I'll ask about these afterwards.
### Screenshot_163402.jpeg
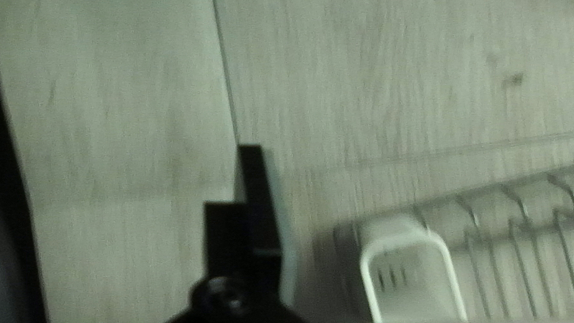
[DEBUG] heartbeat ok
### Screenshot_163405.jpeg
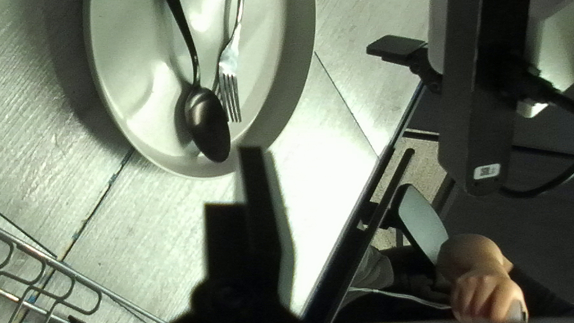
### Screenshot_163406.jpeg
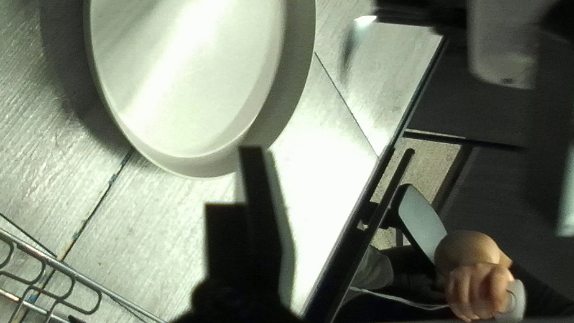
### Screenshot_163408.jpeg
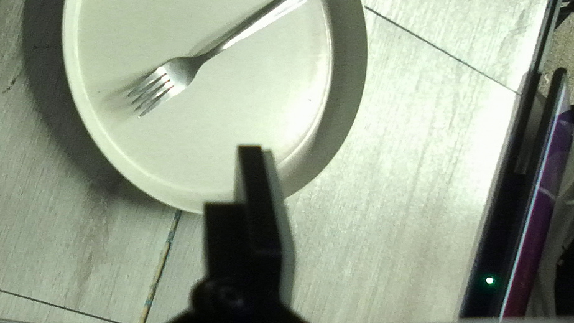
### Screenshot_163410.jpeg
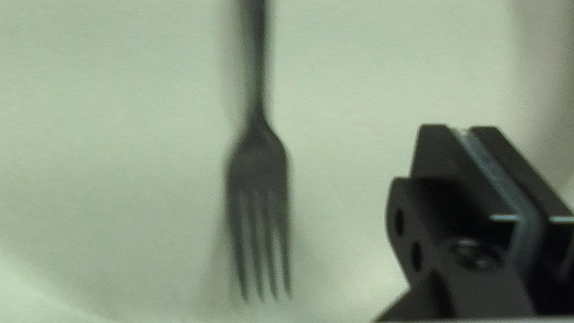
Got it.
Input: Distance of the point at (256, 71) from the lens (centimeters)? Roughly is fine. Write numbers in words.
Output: Twenty centimetres.
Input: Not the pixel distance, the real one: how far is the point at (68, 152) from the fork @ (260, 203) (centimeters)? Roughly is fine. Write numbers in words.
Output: Seven centimetres.
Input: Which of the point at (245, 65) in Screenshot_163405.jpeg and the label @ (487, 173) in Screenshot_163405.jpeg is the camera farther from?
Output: The point at (245, 65) in Screenshot_163405.jpeg.
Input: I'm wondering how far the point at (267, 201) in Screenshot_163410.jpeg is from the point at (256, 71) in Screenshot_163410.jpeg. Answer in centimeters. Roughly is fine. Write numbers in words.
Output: Five centimetres.
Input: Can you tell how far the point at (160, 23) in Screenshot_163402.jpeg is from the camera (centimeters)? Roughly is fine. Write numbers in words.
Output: Forty-five centimetres.
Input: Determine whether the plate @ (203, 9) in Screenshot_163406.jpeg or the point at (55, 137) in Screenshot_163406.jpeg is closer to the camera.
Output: The point at (55, 137) in Screenshot_163406.jpeg.
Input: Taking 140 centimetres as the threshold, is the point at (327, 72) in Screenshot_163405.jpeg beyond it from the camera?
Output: Nope.
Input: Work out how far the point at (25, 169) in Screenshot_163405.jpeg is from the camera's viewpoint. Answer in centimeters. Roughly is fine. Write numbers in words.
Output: Forty-four centimetres.
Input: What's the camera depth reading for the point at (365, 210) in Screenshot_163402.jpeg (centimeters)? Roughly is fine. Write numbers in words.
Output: Forty-four centimetres.
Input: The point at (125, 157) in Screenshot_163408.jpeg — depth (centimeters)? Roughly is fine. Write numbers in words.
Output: Forty-seven centimetres.
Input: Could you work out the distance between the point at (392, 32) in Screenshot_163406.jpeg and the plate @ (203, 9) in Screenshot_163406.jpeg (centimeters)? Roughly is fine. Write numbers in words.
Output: Thirty-one centimetres.
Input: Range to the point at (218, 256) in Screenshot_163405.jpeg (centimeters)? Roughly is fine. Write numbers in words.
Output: Twelve centimetres.
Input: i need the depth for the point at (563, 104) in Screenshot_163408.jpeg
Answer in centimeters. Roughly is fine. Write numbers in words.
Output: Seventy-two centimetres.
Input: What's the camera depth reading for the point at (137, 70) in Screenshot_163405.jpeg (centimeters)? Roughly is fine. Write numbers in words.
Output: Fifty-one centimetres.
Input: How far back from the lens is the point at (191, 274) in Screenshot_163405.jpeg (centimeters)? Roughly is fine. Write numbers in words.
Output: Fifty-nine centimetres.
